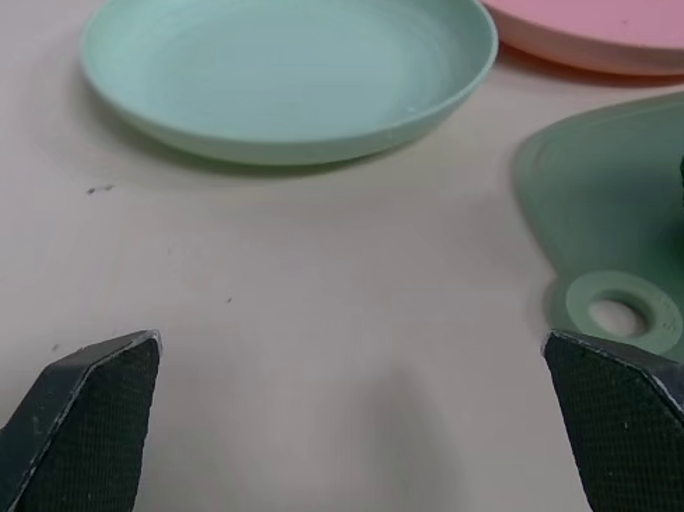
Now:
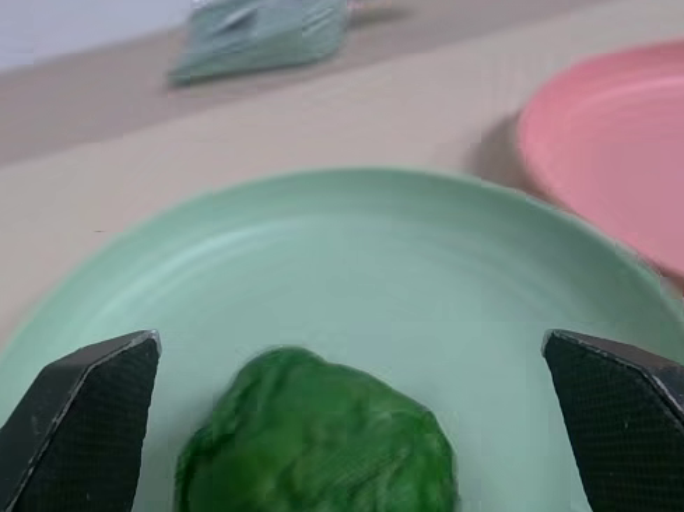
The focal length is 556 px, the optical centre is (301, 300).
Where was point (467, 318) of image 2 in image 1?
[390, 40]
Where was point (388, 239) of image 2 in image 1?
[353, 1]
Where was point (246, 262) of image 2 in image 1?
[259, 6]
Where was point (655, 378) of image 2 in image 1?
on the gripper
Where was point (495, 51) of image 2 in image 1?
out of view
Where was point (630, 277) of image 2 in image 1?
[481, 9]
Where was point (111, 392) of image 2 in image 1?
on the gripper
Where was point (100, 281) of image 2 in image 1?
out of view
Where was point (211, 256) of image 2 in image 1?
[237, 0]
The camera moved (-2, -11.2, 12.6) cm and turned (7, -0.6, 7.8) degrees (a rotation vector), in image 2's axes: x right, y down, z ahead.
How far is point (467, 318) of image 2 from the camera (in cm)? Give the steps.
In image 1: (390, 40)
Lens distortion: small
With the camera's turn undone = (390, 40) rotated by (-7, 0.6, -7.8) degrees = (362, 109)
Disparity in y = 109 − 318 = -209 px
Pixels from centre = 109 − 300 = -191 px
Depth = (focal length × move down − pixels from centre × move ahead) ÷ disparity = (556 × (-11.2) − (-191) × 12.6) ÷ (-209) = (-6227.2 − (-2406.6)) ÷ (-209) = -3820.6 ÷ (-209) = 18.3 cm
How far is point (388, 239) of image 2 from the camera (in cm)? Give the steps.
In image 1: (353, 1)
Lens distortion: small
With the camera's turn undone = (353, 1) rotated by (-7, 0.6, -7.8) degrees = (321, 79)
Disparity in y = 79 − 239 = -160 px
Pixels from centre = 79 − 300 = -221 px
Depth = (focal length × move down − pixels from centre × move ahead) ÷ disparity = (556 × (-11.2) − (-221) × 12.6) ÷ (-160) = (-6227.2 − (-2784.6)) ÷ (-160) = -3442.6 ÷ (-160) = 21.5 cm
